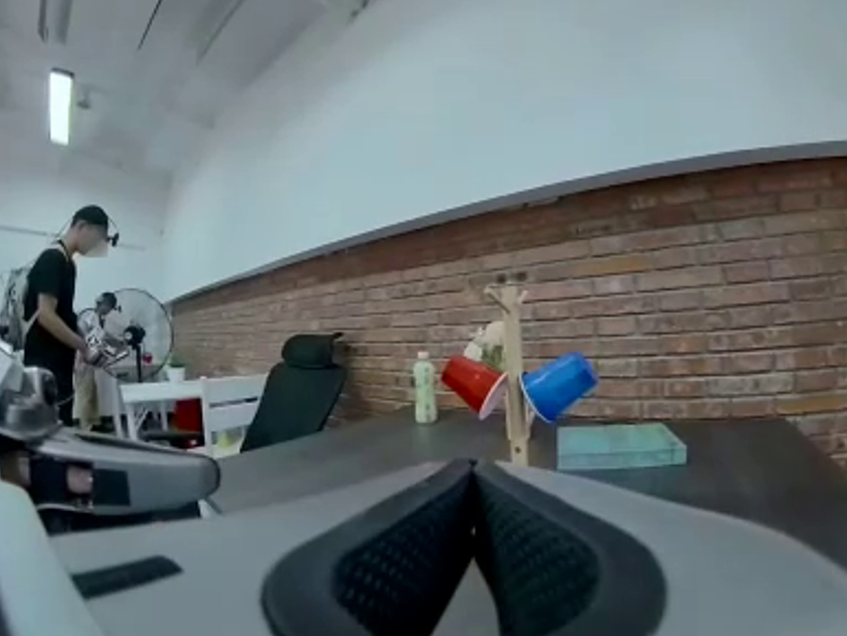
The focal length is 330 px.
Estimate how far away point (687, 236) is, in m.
0.803
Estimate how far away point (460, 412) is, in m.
1.077
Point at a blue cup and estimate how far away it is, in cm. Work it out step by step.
Location: (553, 388)
Edges: (528, 402), (593, 370)
Size in the image = √((593 - 528)² + (402 - 370)²) = 72 px
Actual size ≈ 8.7 cm
Distance from the camera = focal length · actual size / size in the image = 330 · 8.7 / 72 = 39.9 cm
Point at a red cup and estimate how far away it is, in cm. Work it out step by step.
Location: (471, 379)
Edges: (443, 375), (500, 399)
Size in the image = √((500 - 443)² + (399 - 375)²) = 62 px
Actual size ≈ 8.4 cm
Distance from the camera = focal length · actual size / size in the image = 330 · 8.4 / 62 = 44.7 cm
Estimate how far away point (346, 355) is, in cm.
145.6
